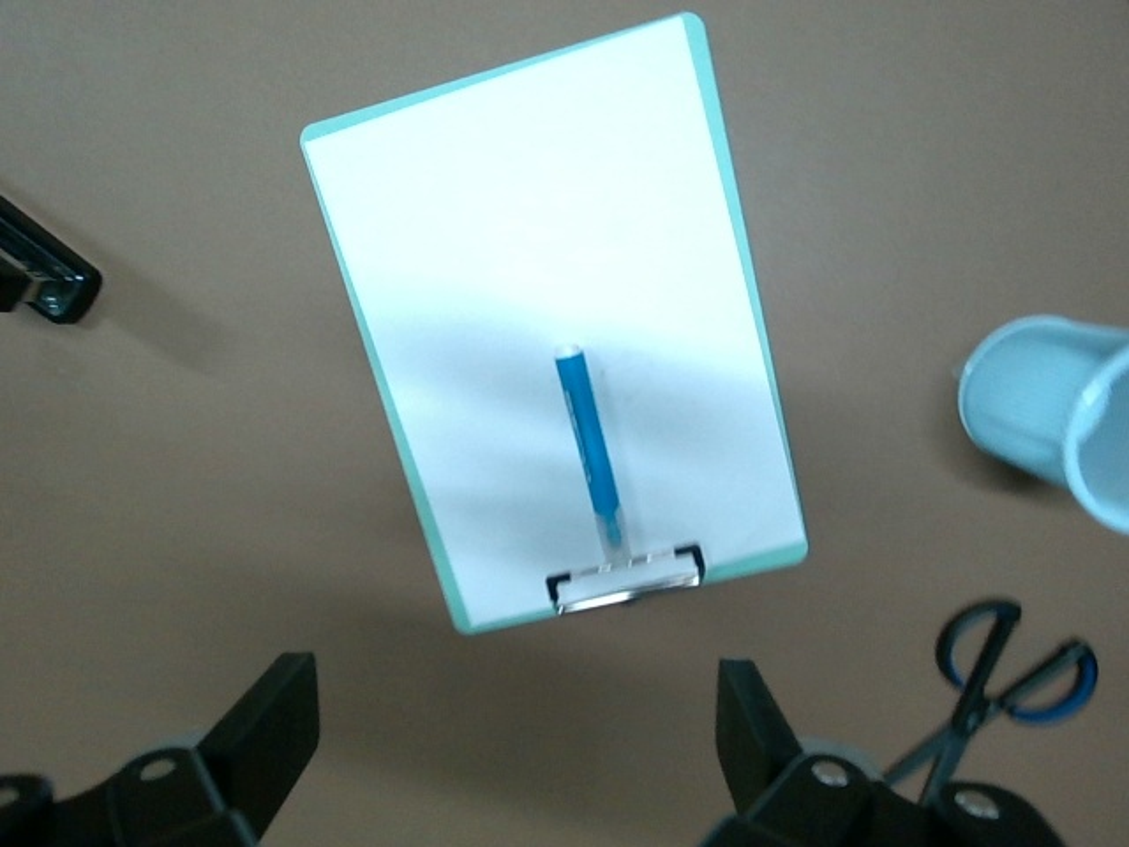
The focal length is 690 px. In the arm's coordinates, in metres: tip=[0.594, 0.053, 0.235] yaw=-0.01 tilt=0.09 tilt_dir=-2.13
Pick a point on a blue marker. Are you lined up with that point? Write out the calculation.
Blue marker: pixel (570, 357)
Spot straight below the gripper: (565, 449)
Error right in the picture ≈ 0.004 m
Error up in the picture ≈ 0.055 m
Picture right, in the arm's axes = (cos(yaw), sin(yaw)) = (cos(-0.01), sin(-0.01)) = (1.000, -0.010)
Picture up, in the arm's axes = (-sin(yaw), cos(yaw)) = (0.010, 1.000)
Move = error right × picture right + error up × picture up = 0.004 × (1.000, -0.010) + 0.055 × (0.010, 1.000) = (0.005, 0.055) m
New position = tip + move = (0.594, 0.053) + (0.005, 0.055) = (0.599, 0.108) m
Distance to move = √(0.005² + 0.055²) = 0.055 m
Lined up (within 0.02 m)? 0.055 ≥ 0.02, so no
